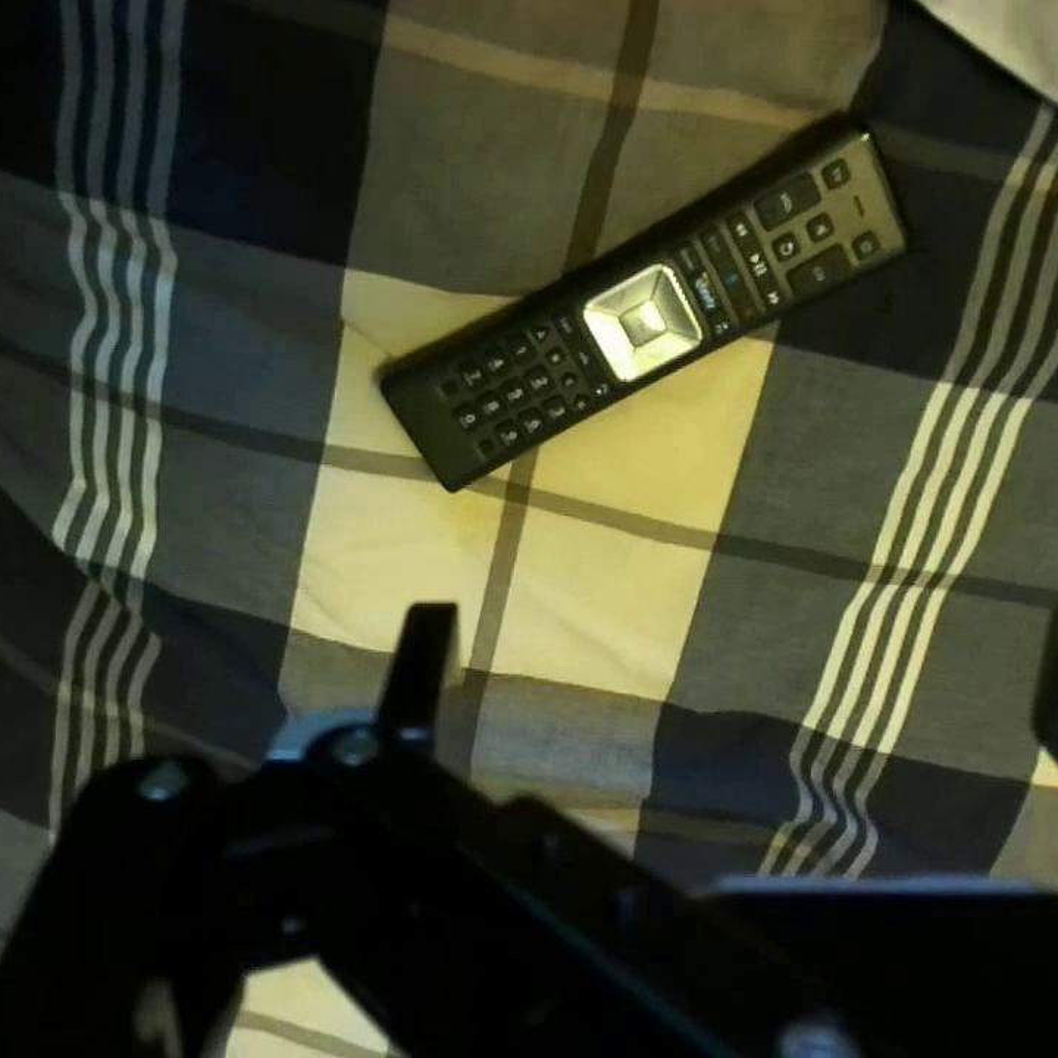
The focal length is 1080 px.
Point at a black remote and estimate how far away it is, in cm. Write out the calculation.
Position in the image: (797, 225)
Endpoints: (406, 430), (883, 175)
Size in the image = sqrt((883 - 406)^2 + (430 - 175)^2) = 541 px
Actual size ≈ 18.5 cm
Depth = focal length * actual size / size in the image = 1080 * 18.5 / 541 = 36.9 cm
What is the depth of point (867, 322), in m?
0.384
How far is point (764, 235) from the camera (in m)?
0.367
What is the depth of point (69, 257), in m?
0.379
